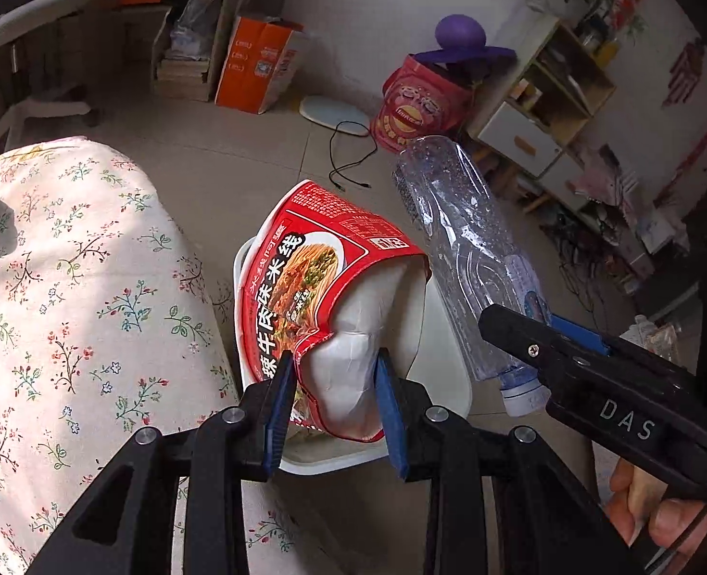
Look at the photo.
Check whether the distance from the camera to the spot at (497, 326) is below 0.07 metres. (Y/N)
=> N
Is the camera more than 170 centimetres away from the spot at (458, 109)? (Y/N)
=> N
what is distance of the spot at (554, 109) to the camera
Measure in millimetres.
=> 889 millimetres
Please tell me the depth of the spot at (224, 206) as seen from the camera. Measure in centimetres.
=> 60.8 centimetres
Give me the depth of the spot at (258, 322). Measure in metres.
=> 0.133 metres
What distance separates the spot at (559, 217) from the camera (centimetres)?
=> 121.5 centimetres
